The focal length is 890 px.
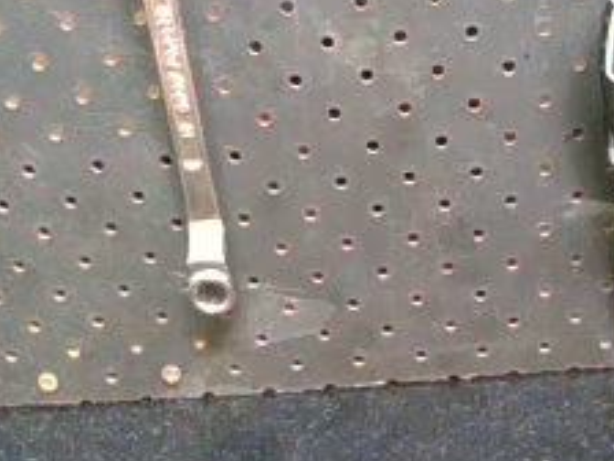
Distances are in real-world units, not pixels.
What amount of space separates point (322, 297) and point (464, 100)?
98 mm

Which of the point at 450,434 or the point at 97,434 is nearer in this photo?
the point at 450,434

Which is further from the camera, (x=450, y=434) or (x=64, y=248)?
(x=64, y=248)

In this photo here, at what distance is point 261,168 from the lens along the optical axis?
0.34 metres

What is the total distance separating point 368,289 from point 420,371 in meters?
0.04

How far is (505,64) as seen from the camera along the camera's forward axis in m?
0.32

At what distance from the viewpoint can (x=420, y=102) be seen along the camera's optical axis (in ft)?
1.08

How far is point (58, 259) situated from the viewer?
1.196 ft

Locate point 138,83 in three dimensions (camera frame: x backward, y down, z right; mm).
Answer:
(-335, -53, -60)

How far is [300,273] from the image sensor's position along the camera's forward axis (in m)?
0.36

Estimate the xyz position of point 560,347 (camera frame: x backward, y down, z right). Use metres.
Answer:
(-0.363, 0.049, 0.107)

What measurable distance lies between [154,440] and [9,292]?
0.274 feet

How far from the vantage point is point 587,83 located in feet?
1.05

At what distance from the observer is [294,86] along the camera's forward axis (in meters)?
0.33

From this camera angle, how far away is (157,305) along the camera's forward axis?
0.37 m

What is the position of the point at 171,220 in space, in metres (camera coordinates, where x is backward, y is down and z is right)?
(-0.355, -0.003, -0.051)

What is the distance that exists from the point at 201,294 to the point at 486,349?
119 mm

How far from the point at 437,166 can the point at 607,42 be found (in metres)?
0.08

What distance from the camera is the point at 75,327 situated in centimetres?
37.6

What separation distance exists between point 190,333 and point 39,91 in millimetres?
110
